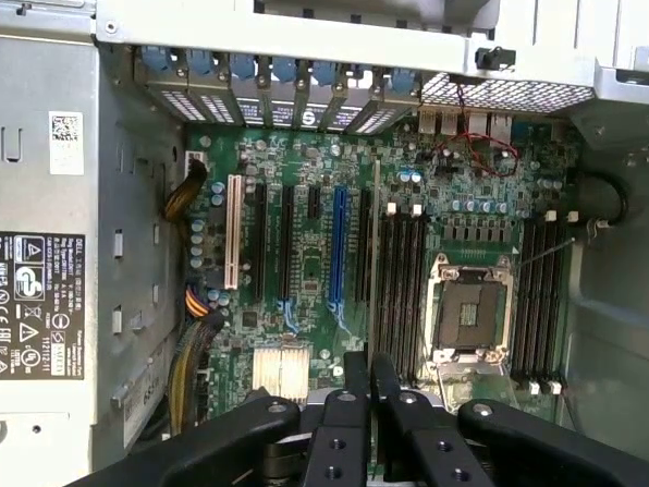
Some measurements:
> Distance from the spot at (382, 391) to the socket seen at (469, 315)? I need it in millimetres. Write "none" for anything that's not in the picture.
272 millimetres
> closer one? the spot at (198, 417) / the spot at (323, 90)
the spot at (323, 90)
